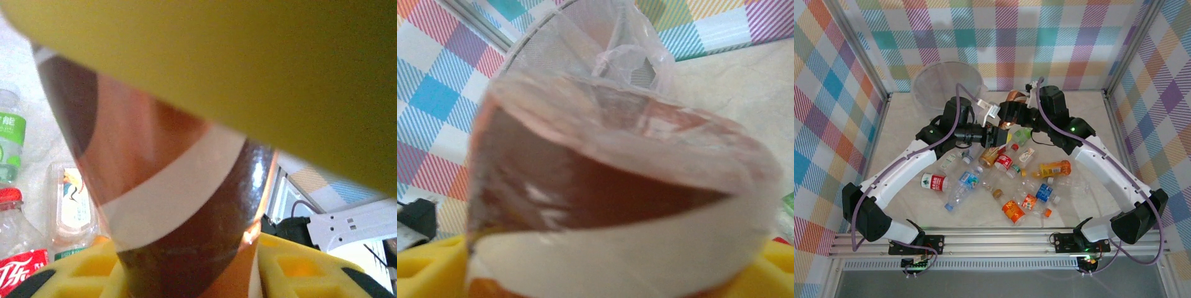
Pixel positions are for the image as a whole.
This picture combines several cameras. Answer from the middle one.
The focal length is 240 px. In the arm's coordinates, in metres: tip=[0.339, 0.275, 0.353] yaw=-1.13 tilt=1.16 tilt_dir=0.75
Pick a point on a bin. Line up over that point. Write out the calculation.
Bin: at (583, 37)
Going straight down, the gripper lands at: (744, 294)
Error right in the picture: about -0.095 m
Error up in the picture: about 0.379 m
Picture right, in the arm's axes = (cos(yaw), sin(yaw)) = (cos(-1.13), sin(-1.13)) = (0.427, -0.904)
Picture up, in the arm's axes = (-sin(yaw), cos(yaw)) = (0.904, 0.427)
Move = error right * picture right + error up * picture up = -0.095 * (0.427, -0.904) + 0.379 * (0.904, 0.427) = (0.302, 0.248) m
Target = tip + move = (0.339, 0.275) + (0.302, 0.248) = (0.641, 0.523) m
Length of the move = sqrt(0.302^2 + 0.248^2) = 0.391 m
Lined up already (within 0.02 m)? 0.391 >= 0.02, so no
